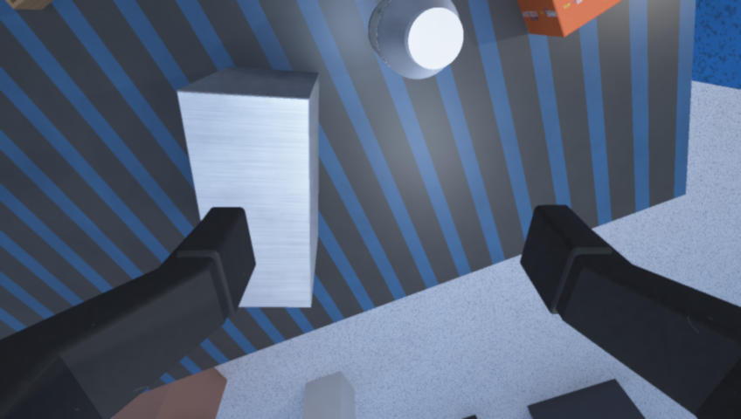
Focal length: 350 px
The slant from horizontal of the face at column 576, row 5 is 0 deg.
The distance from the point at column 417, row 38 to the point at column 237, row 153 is 136 millimeters.
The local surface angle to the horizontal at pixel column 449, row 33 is 0 deg.
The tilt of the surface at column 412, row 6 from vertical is 26 deg.
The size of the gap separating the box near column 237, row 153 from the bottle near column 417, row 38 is 54 millimeters.
